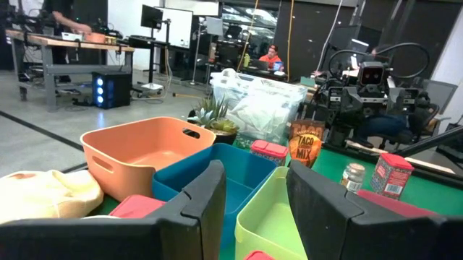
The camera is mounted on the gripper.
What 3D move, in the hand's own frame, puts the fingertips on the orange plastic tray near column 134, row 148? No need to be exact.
206 mm left / 131 mm down / 323 mm forward
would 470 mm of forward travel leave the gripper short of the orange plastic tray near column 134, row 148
no
